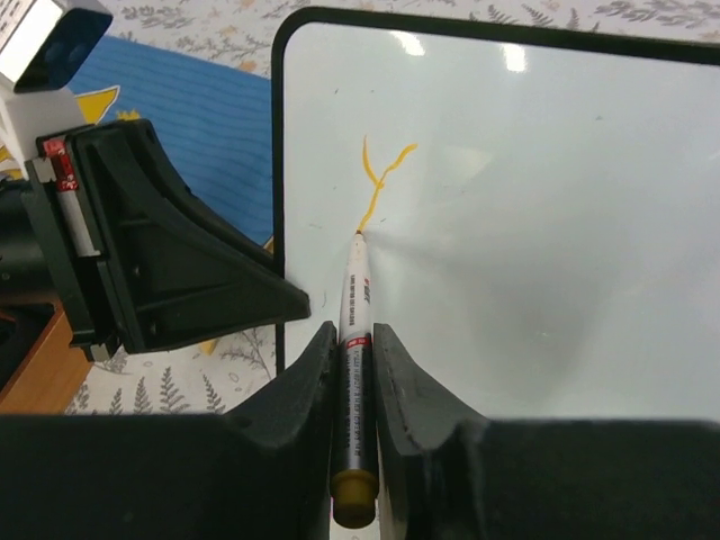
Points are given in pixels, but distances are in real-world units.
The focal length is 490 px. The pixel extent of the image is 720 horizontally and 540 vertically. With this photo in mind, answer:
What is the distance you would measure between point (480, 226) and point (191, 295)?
13.4cm

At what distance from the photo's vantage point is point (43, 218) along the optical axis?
0.19m

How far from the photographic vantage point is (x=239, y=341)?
33.7cm

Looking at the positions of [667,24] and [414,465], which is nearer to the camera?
[414,465]

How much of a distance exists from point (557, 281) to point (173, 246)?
0.16 meters

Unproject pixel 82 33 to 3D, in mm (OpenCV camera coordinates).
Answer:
(-110, -94, 192)

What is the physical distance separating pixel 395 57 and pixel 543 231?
8.1 cm

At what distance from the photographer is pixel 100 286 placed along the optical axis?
0.710ft

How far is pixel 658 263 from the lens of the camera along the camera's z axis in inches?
6.40

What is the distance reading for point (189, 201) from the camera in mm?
237

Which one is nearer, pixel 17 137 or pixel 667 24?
pixel 17 137

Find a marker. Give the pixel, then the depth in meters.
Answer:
(356, 282), 0.173 meters

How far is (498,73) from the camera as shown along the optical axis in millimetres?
159

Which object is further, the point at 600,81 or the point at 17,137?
the point at 17,137

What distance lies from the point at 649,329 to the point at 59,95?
0.26 m

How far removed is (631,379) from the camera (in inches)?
7.27

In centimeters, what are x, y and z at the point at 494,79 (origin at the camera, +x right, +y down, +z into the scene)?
(4.4, -6.3, 16.1)

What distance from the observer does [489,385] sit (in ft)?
0.71
